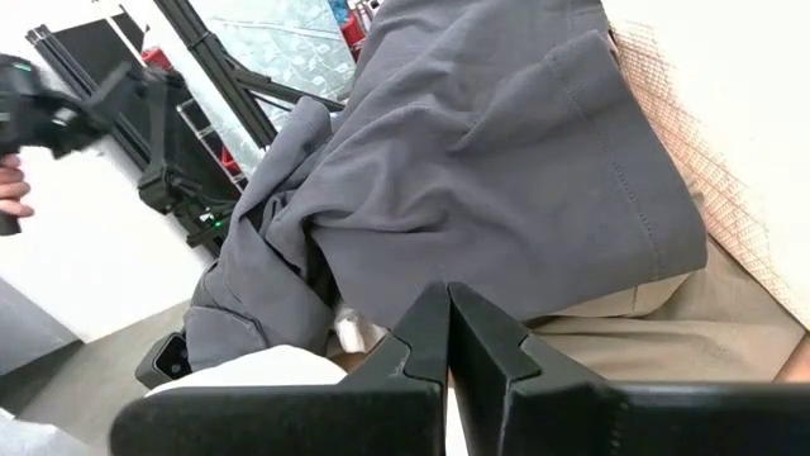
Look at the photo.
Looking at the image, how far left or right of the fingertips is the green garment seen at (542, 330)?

I'd need a view that shows the green garment, and this one doesn't.

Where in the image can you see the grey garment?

(481, 190)

